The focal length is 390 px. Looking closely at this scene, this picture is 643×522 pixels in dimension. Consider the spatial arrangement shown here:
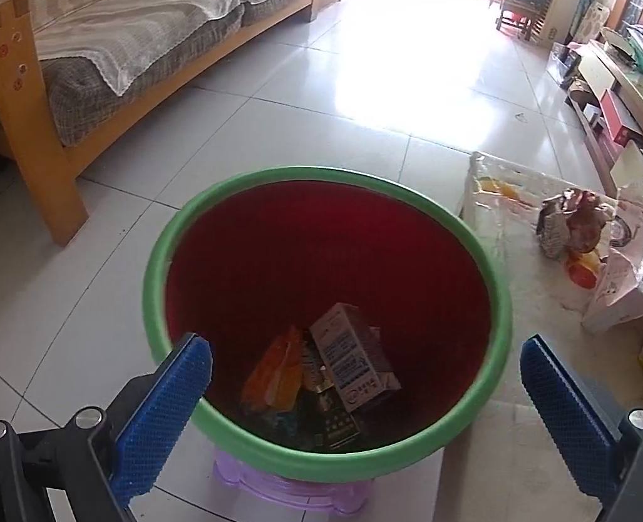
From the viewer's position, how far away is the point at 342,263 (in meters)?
0.37

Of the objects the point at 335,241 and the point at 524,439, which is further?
the point at 335,241

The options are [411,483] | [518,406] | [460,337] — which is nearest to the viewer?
[518,406]

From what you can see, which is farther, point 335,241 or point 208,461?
point 208,461

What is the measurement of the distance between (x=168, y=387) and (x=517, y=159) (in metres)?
1.41

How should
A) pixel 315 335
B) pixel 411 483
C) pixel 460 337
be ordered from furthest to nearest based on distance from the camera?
pixel 411 483
pixel 315 335
pixel 460 337

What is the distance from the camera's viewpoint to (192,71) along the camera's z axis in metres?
1.08

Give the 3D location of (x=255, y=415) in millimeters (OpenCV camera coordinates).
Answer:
(-67, 152, 354)

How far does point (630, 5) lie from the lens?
1.33 m

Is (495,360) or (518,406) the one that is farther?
(518,406)

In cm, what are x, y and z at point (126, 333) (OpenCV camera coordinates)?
(-39.8, 15.0, 70.1)

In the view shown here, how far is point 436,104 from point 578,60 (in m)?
1.14

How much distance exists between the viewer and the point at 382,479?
575mm

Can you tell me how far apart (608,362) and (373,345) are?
233 millimetres

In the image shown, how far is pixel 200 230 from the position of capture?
0.919ft

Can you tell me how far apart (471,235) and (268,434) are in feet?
0.86

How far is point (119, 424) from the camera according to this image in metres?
0.07

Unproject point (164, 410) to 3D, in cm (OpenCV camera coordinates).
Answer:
(-3.8, 3.6, 8.3)

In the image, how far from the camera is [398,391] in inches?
14.61

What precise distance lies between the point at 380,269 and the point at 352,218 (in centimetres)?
5.9

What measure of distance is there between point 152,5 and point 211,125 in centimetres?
44.3

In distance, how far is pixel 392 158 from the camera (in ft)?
3.72

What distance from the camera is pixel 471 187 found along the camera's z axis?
0.39 m
